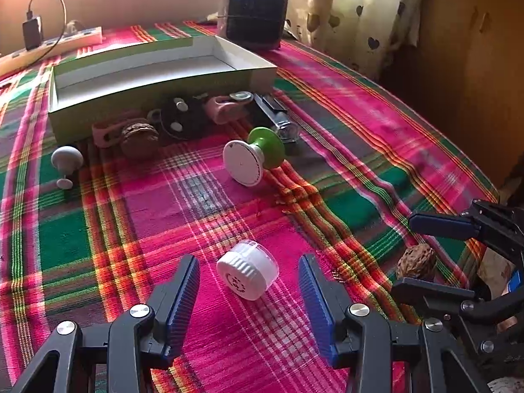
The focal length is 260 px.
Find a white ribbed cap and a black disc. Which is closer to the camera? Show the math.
White ribbed cap: pixel (247, 274), depth ≈ 11.0 cm
Black disc: pixel (180, 115), depth ≈ 20.4 cm
Depths: 11.0 < 20.4
Closer to the camera: white ribbed cap
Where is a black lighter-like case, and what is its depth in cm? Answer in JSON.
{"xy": [277, 115], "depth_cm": 21.9}
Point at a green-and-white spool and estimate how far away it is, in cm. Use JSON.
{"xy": [255, 157], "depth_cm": 16.1}
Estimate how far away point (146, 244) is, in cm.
14.0
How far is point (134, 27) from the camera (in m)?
0.486
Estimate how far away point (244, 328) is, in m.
0.116
